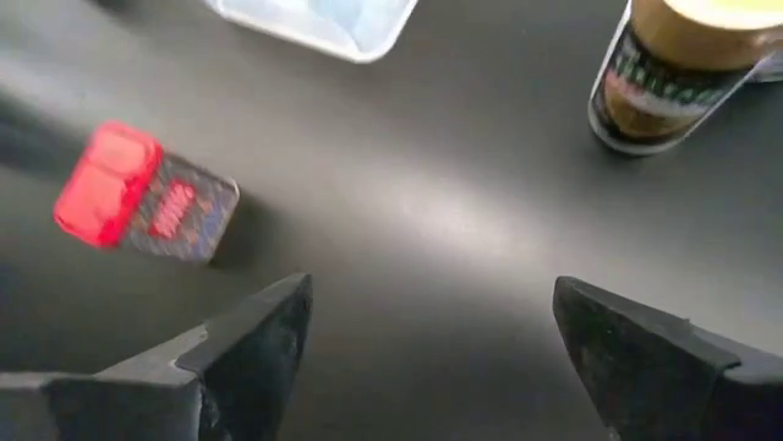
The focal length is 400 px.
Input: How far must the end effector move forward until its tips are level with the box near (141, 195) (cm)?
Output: 11.5 cm.
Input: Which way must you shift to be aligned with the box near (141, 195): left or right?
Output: Left.
